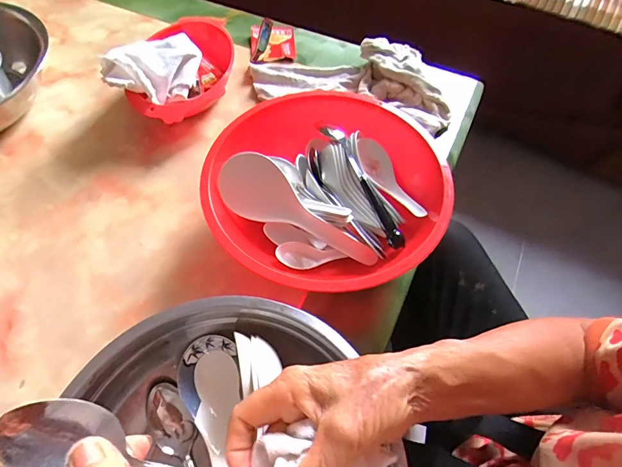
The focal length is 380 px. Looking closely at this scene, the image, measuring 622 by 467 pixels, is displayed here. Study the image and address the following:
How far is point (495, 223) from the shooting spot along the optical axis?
139.1 cm

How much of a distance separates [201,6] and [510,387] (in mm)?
733

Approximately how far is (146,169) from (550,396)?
19.26 inches

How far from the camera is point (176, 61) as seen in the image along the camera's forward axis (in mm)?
508

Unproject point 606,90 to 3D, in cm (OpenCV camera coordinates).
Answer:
(69.5, -33.6, 89.4)

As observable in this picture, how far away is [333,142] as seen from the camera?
435 mm

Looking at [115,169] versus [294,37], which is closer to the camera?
[115,169]

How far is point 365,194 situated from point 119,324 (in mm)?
286

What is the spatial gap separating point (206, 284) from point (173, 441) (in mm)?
150

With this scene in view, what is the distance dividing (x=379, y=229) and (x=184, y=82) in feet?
1.099

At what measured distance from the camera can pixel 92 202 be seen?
1.514 feet

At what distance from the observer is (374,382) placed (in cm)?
22.4

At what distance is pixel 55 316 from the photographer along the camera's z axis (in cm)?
38.9

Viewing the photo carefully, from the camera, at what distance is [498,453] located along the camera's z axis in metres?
0.373

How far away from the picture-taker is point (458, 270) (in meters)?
0.477

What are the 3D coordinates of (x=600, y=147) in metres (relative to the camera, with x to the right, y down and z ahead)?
(0.823, -0.245, 1.083)

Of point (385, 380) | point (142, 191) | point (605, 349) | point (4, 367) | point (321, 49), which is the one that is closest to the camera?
point (385, 380)

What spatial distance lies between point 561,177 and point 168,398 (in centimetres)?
129.4

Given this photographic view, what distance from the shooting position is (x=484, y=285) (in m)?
0.471

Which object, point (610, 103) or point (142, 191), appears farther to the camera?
point (610, 103)

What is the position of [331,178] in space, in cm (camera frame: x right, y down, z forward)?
(2.3, -6.2, 43.1)

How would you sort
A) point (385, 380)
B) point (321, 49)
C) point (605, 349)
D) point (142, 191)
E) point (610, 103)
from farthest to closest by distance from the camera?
point (610, 103) > point (321, 49) > point (142, 191) > point (605, 349) > point (385, 380)

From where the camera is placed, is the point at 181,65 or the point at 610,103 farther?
the point at 610,103
